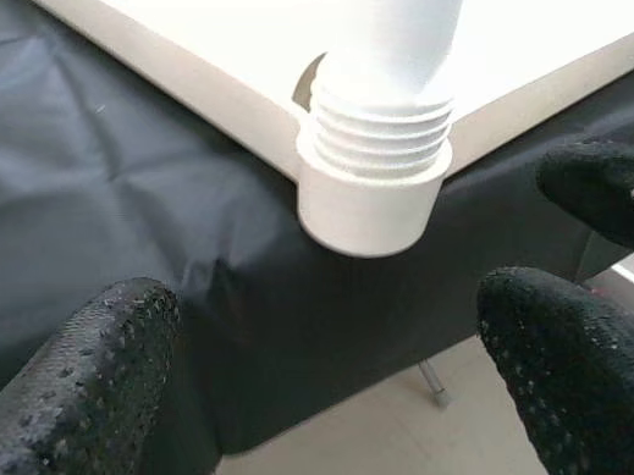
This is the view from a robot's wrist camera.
In three-dimensional space, how far apart are the spot at x=21, y=407 and the spot at x=71, y=441? Measure in centimetres. Just the number.
Answer:
0.7
I need to know: is the socket collar near x=371, y=208 over 40 centimetres from the camera? Reply YES or NO.
Answer:
NO
Which is the far one, the spot at x=21, y=407 or the spot at x=164, y=370?
Answer:
spot at x=164, y=370
Depth reading at the spot at x=442, y=423? Measure in centimetres. Just the number.
Answer:
90.1
What's the 3D distance the socket collar near x=371, y=208 to the spot at x=270, y=104? Measure in centimetres. Just the number.
Answer:
7.3
checking depth order, the spot at x=287, y=249 or the spot at x=71, y=441 nearer the camera?
Answer:
spot at x=71, y=441
Looking at this photo, is the spot at x=270, y=104 farther from the camera than the spot at x=408, y=474? Reply YES or NO.
Answer:
NO
